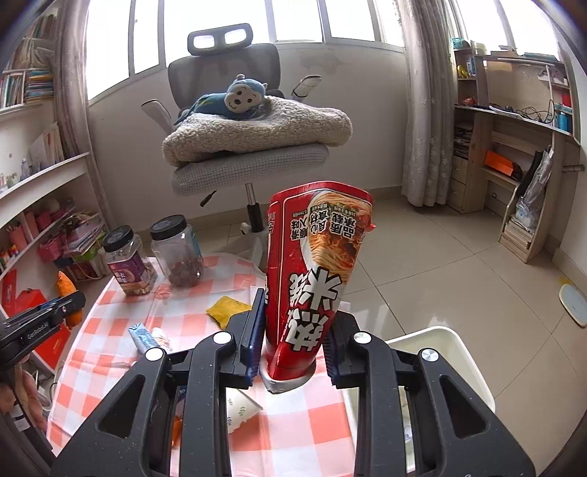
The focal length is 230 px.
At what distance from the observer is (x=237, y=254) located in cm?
93.2

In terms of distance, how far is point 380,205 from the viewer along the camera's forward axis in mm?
1397

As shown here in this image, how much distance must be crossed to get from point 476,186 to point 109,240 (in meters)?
1.836

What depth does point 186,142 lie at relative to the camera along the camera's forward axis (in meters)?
0.494

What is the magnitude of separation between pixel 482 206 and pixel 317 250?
1.785 m

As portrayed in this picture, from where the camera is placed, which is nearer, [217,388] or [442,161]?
[217,388]

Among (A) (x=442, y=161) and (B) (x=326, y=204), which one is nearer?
(B) (x=326, y=204)

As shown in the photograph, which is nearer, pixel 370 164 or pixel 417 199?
pixel 417 199

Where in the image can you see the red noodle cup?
(316,283)

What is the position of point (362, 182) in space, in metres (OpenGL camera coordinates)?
(0.450, 0.380, -1.408)

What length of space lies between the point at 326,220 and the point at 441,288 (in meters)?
0.882

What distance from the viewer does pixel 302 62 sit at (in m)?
0.993

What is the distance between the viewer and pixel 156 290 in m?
0.486

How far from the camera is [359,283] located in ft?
2.717

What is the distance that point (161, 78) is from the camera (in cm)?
88.0

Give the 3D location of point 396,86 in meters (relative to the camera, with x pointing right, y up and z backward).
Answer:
(0.666, 0.994, -1.107)

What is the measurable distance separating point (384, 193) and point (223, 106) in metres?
1.208

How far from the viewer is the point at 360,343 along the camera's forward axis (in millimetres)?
72
